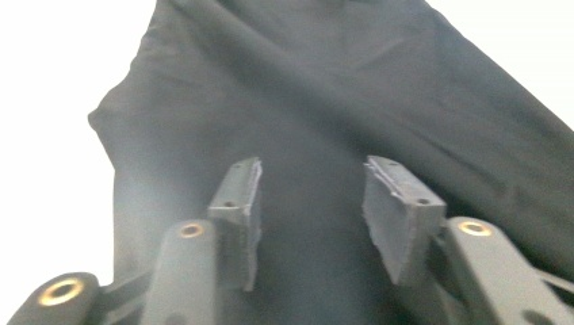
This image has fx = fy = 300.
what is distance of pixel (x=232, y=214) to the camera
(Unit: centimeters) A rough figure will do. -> 7 centimeters.
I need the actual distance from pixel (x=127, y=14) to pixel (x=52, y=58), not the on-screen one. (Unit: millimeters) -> I'd say 69 millimeters.
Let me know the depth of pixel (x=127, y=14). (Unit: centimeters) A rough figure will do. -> The depth is 25 centimeters.
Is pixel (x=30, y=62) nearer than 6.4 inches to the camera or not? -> no
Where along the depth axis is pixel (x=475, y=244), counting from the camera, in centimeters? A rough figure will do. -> 6 centimeters, roughly.
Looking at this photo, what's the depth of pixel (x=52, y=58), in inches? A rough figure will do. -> Roughly 9 inches from the viewpoint.
